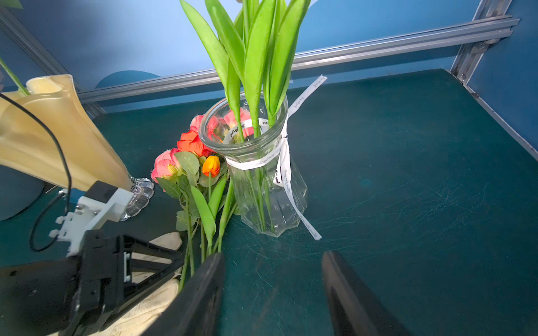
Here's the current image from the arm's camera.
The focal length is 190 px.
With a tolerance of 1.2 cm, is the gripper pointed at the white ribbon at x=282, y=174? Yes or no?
No.
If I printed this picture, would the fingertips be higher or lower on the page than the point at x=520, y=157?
In the picture, the fingertips appear lower than the point at x=520, y=157.
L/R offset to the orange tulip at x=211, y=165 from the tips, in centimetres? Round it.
From here, 12 cm left.
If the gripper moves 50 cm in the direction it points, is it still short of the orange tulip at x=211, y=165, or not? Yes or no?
No.
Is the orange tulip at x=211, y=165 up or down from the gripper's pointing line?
You'd move down.
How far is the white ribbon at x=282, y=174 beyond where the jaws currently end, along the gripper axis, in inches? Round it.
Looks like 5 in.
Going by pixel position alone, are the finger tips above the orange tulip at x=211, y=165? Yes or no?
No.
